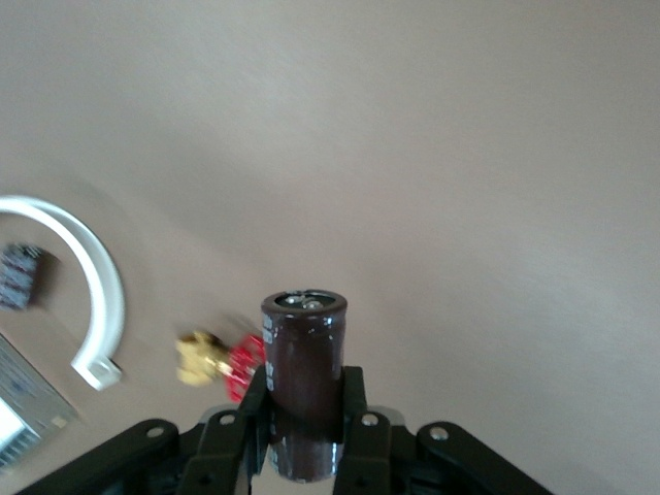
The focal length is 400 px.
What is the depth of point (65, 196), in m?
0.32
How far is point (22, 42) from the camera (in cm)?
30.2
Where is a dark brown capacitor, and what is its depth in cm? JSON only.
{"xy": [303, 320], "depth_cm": 12.3}
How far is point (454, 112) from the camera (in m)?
0.28
